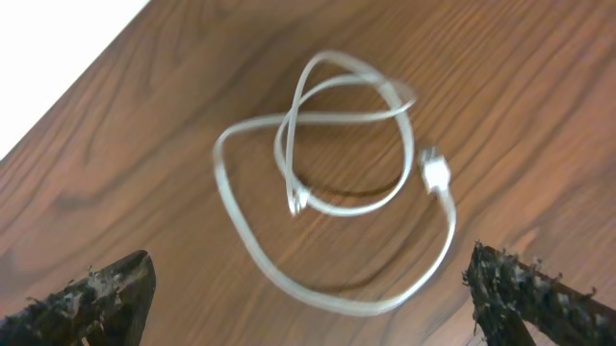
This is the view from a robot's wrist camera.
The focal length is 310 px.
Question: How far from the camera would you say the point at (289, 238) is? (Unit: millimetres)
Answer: 223

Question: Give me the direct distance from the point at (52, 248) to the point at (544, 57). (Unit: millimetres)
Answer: 395

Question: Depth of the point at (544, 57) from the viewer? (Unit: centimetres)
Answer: 20.9

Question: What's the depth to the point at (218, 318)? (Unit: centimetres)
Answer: 22.5

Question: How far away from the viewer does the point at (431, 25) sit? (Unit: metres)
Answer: 0.223

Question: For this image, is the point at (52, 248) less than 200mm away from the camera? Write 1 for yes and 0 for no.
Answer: 0

